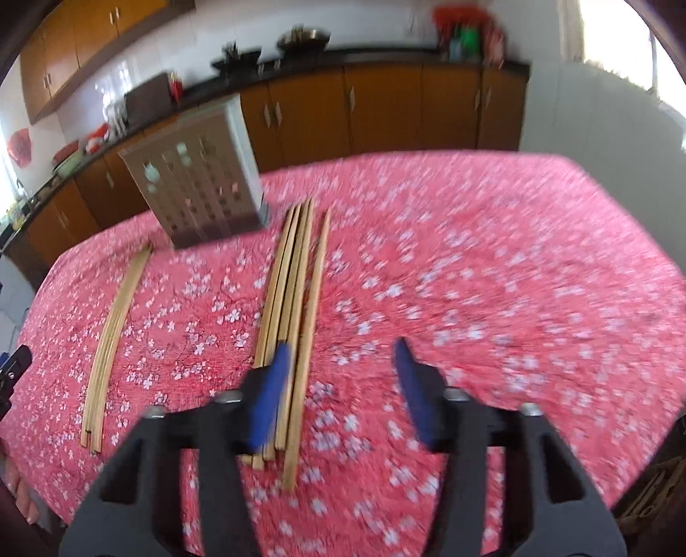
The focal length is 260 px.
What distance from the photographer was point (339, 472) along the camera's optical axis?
0.122 m

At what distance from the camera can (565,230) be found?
23.4cm

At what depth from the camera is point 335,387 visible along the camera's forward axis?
0.520 feet

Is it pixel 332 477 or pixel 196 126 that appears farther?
pixel 196 126

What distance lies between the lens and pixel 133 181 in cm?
119.1

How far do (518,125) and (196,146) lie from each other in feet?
6.172

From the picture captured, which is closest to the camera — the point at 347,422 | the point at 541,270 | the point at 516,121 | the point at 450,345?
the point at 347,422

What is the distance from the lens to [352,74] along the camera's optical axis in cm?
102.3

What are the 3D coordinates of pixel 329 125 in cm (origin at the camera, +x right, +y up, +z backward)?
(-6.6, 80.1, -122.4)

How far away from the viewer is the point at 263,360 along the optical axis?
171 millimetres

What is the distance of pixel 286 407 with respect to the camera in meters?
0.149

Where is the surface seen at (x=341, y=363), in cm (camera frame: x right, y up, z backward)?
(0.0, -5.6, -16.9)

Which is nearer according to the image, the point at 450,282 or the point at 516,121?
the point at 450,282

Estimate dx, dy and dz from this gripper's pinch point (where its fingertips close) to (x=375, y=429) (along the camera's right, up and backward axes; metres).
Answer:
(0.019, -0.053, -0.009)

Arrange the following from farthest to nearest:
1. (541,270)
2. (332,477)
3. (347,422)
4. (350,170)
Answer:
(350,170) → (541,270) → (347,422) → (332,477)

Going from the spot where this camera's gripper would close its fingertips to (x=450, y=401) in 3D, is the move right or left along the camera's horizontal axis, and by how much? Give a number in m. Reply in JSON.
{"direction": "right", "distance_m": 0.034}

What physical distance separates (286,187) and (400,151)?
4.167 feet

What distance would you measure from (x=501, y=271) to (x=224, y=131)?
274 millimetres

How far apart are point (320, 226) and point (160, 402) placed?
0.739 feet

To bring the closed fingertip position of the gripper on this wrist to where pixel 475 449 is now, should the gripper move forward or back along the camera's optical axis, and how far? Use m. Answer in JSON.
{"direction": "back", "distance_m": 0.077}

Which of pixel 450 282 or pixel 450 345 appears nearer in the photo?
pixel 450 345

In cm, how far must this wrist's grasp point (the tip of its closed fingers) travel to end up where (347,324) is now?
6.1

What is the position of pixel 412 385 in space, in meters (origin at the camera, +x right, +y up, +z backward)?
(0.025, -0.038, -0.087)

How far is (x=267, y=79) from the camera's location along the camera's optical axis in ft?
3.231

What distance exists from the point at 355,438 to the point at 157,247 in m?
0.328

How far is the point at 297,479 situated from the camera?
0.121 m

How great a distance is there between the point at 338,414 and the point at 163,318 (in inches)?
7.26
